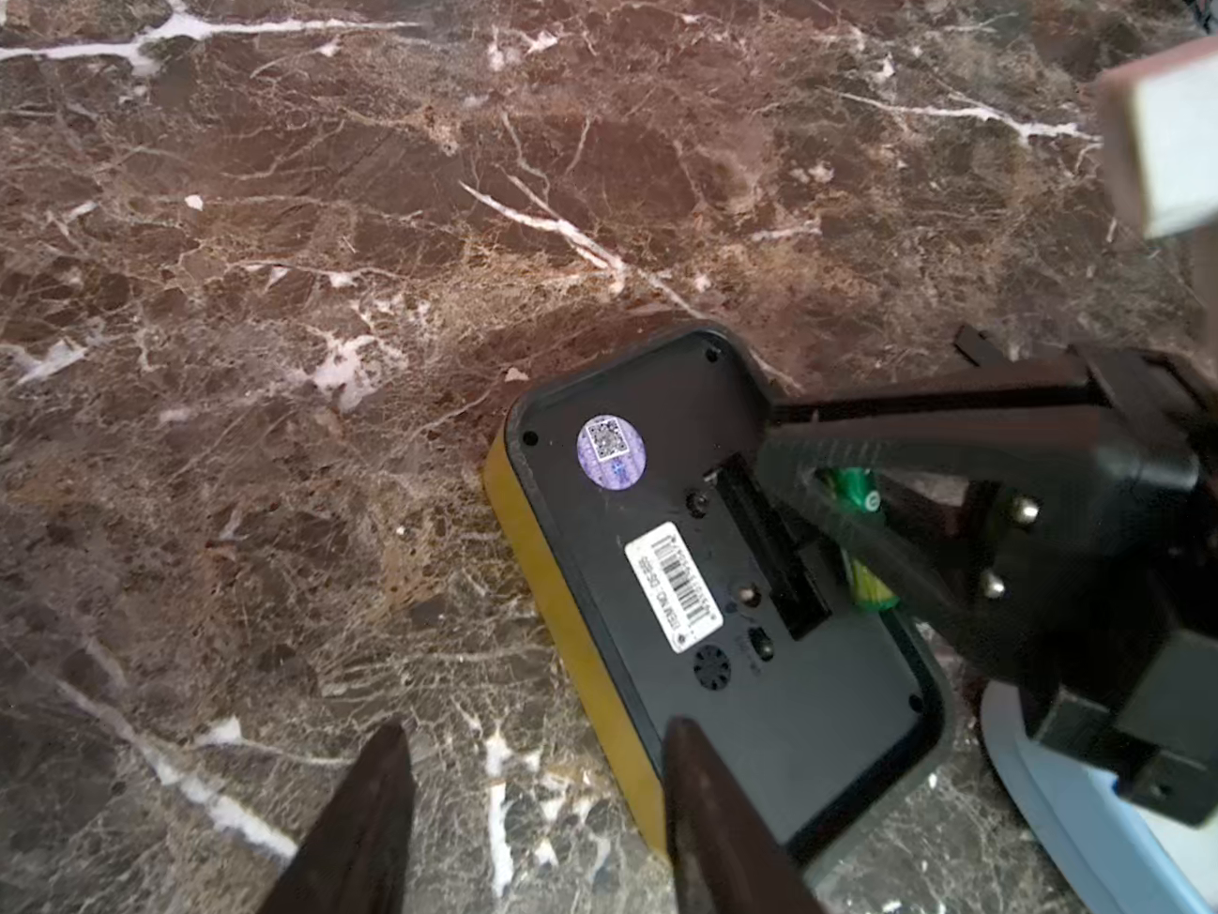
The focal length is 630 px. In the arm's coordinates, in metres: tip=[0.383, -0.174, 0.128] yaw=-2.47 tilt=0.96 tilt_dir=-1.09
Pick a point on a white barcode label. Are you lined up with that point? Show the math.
White barcode label: at (657, 555)
Going straight down, the gripper lands at: (438, 742)
Gap right in the picture ≈ 0.059 m
Gap up in the picture ≈ 0.047 m
Picture right, in the arm's axes = (cos(yaw), sin(yaw)) = (cos(-2.47), sin(-2.47)) = (-0.783, -0.622)
Picture up, in the arm's axes = (-sin(yaw), cos(yaw)) = (0.622, -0.783)
Move = gap right · picture right + gap up · picture up = 0.059 · (-0.783, -0.622) + 0.047 · (0.622, -0.783) = (-0.017, -0.073) m
Target = tip + move = (0.383, -0.174) + (-0.017, -0.073) = (0.366, -0.247) m
Distance to move = √((-0.017)² + (-0.073)²) = 0.075 m
Lined up (within 0.02 m)? 0.075 ≥ 0.02, so no
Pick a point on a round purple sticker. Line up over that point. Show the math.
Round purple sticker: at (614, 456)
Going straight down, the gripper lands at: (438, 742)
Gap right in the picture ≈ 0.046 m
Gap up in the picture ≈ 0.076 m
Picture right, in the arm's axes = (cos(yaw), sin(yaw)) = (cos(-2.47), sin(-2.47)) = (-0.783, -0.622)
Picture up, in the arm's axes = (-sin(yaw), cos(yaw)) = (0.622, -0.783)
Move = gap right · picture right + gap up · picture up = 0.046 · (-0.783, -0.622) + 0.076 · (0.622, -0.783) = (0.011, -0.088) m
Target = tip + move = (0.383, -0.174) + (0.011, -0.088) = (0.394, -0.262) m
Distance to move = √(0.011² + (-0.088)²) = 0.089 m
Lined up before the move (within 0.02 m)? 0.089 ≥ 0.02, so no
